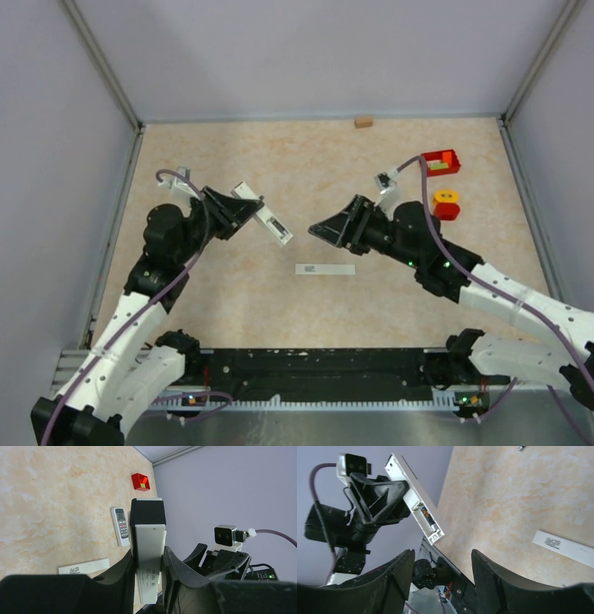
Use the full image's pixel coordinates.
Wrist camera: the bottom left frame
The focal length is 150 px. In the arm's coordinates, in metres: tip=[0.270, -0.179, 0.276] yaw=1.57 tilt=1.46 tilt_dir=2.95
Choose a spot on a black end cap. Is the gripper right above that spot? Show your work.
Black end cap: at (147, 512)
Spot straight below the gripper: (23, 574)
Gap right in the image ~ -0.052 m (measured in the arm's xy plane; from this camera angle, the point appears right of the landing spot)
Gap up in the image ~ 0.005 m
Image right, in the arm's axes = (cos(yaw), sin(yaw)) = (cos(1.57), sin(1.57)) = (0.001, 1.000)
Image up, in the arm's axes = (-sin(yaw), cos(yaw)) = (-1.000, 0.001)
Move = gap right * image right + gap up * image up = -0.052 * (0.001, 1.000) + 0.005 * (-1.000, 0.001) = (-0.005, -0.052) m
Target = tip + move = (0.270, -0.179) + (-0.005, -0.052) = (0.265, -0.231) m
Distance to move = sqrt((-0.005)**2 + (-0.052)**2) = 0.052 m
Lined up (within 0.02 m)? 0.052 >= 0.02, so no
